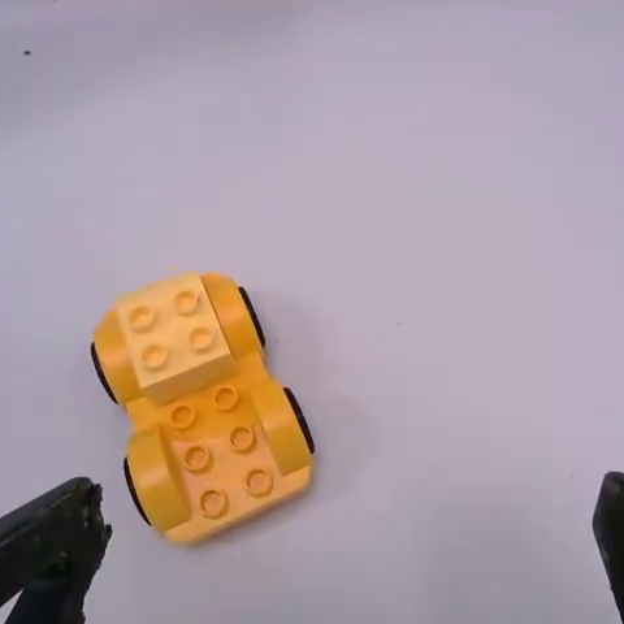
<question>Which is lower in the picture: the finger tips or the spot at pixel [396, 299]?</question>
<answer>the finger tips</answer>
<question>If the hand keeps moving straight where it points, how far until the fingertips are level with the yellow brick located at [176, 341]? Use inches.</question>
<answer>3.3</answer>
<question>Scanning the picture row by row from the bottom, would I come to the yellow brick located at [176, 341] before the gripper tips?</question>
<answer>no</answer>
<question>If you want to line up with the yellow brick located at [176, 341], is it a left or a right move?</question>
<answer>left</answer>
